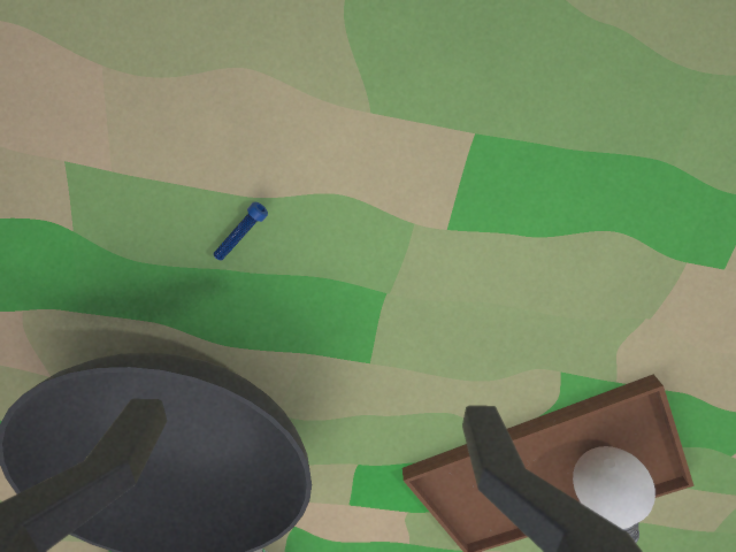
distance the spot at (447, 393) and the bulb seen at (614, 487)
Give it in inches. No need to be exact.

The distance is about 4 in.

I'd like the distance from the camera to the bulb seen at (614, 487). Give it in inches. No need to be exact.

Depth: 11 in.

Say the depth of the bowl seen at (192, 467). Give it in inches. No need to be exact.

It's 12 in away.

Depth estimate for the bolt seen at (242, 229), please. Give it in inches. No need to be exact.

8 in, roughly.

Tell me how far it is between the bowl seen at (192, 467) and the spot at (492, 148). Give it in inches. No need to be exact.

Looks like 11 in.

If you stretched a string from the bolt seen at (242, 229) straight to the tray seen at (554, 458), how long would it be (inches)? No need to be exact.

My estimate is 10 in.

